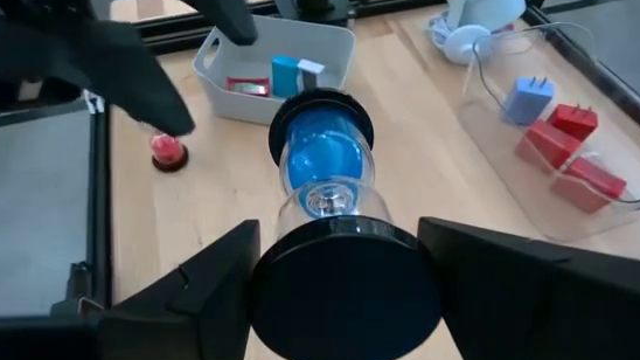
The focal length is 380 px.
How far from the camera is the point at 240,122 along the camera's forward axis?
0.531 metres

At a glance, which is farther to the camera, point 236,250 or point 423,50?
point 423,50

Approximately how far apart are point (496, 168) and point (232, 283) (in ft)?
1.593

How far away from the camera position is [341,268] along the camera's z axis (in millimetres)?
84

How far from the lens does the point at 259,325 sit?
8.9 centimetres

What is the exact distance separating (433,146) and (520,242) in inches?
17.94

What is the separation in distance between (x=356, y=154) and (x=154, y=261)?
353 millimetres

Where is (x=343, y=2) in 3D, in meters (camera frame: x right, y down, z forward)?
(0.041, -0.307, 0.653)

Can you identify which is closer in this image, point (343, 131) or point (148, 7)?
point (343, 131)

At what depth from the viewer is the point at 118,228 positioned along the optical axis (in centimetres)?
43.3

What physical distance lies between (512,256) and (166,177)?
46.5cm

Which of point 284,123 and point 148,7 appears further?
point 148,7

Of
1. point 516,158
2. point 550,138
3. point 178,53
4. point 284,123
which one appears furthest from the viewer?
point 178,53

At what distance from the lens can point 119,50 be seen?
0.495 ft

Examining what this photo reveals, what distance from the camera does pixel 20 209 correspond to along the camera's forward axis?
1.420 metres

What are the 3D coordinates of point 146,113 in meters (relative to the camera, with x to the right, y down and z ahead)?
(-0.065, -0.025, 0.140)

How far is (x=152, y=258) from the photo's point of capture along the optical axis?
1.354 feet

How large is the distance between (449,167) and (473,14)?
9.49 inches

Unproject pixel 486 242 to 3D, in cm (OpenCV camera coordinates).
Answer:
(3.3, 1.2, 7.6)

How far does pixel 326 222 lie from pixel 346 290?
1.6 cm

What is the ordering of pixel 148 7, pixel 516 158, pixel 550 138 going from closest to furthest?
pixel 550 138 < pixel 516 158 < pixel 148 7

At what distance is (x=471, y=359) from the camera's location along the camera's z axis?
8.3 cm

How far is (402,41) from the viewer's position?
64.5 centimetres
